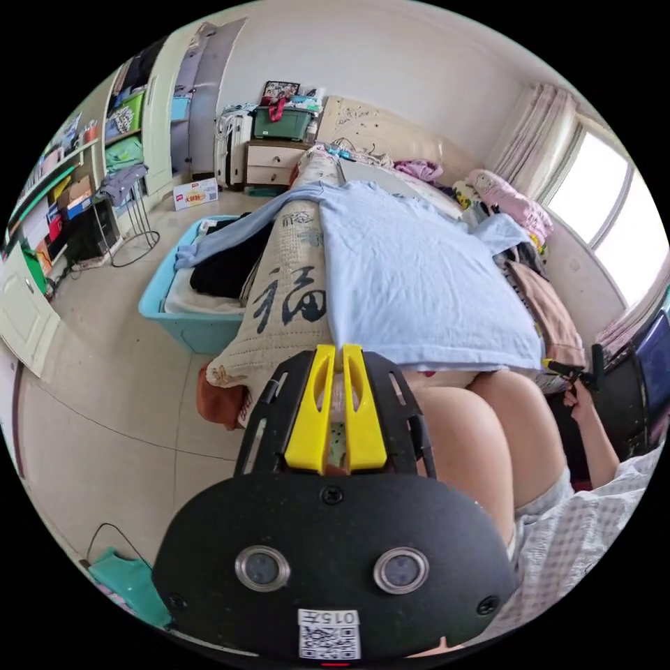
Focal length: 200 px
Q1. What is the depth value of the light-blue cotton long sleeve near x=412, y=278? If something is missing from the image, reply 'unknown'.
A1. I'd say 281 millimeters.

